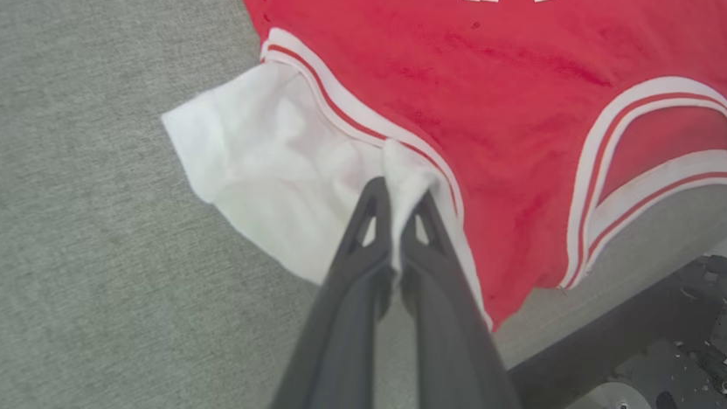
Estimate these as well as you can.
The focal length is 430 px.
[request] Along the viewing direction, how far away is the spot at (470, 94) (centimetres)?
[reply] 19.3
[request] Checking: how far is the collar seen at (610, 217) from my camera right now (centimetres)?
[reply] 21.0
[request] Find how much deeper the spot at (609, 350) is than the spot at (272, 91) in this image. Give it in centimetres.
[reply] 25.5
[request] whats closer to the camera the spot at (578, 68) or the spot at (659, 377)
[reply] spot at (578, 68)
[request] Which one is closer up, the spot at (672, 26) or the spot at (217, 45)?
[reply] spot at (217, 45)
